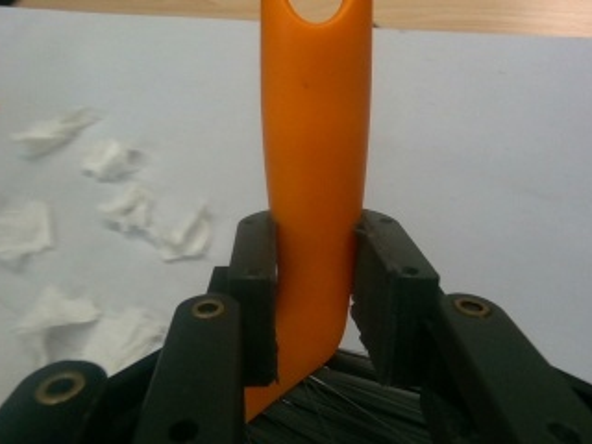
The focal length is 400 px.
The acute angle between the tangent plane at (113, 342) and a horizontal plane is 3°.
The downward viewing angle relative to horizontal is 55°.
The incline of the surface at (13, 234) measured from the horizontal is 4°.
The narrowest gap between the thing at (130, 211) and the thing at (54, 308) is 5.0 centimeters.
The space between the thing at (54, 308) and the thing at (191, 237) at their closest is 4.6 centimeters.
